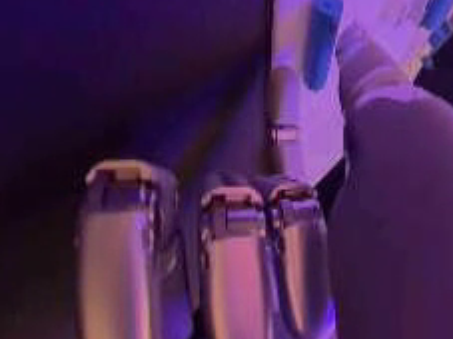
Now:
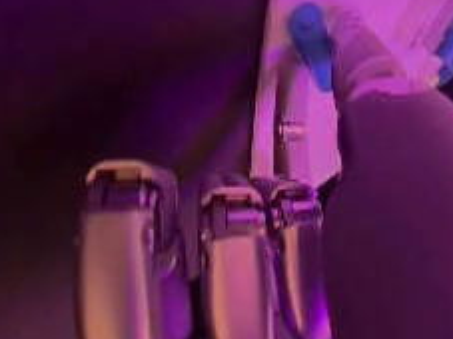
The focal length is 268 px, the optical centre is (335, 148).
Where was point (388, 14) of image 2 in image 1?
[374, 1]
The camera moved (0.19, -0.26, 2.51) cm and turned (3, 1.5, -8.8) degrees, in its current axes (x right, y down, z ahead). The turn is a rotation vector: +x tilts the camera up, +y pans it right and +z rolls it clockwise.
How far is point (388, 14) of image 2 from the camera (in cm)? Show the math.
In image 1: (374, 1)
Lens distortion: too large to triangulate
Depth by eye ≈ 15.6 cm
